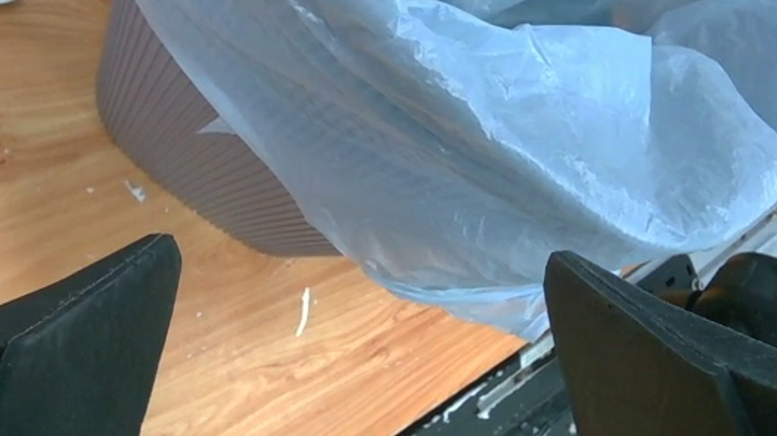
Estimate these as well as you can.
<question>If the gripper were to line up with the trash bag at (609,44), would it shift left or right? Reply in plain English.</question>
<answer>Relative to the gripper, the trash bag at (609,44) is on the right.</answer>
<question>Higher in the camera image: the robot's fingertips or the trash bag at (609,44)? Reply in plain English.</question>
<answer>The trash bag at (609,44) is higher in the camera image.</answer>
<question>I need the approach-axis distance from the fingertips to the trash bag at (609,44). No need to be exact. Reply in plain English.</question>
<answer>The approach depth from the fingertips to the trash bag at (609,44) is about 8 cm.</answer>
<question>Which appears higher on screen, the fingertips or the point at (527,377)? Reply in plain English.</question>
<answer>In the picture, the fingertips appear higher than the point at (527,377).</answer>
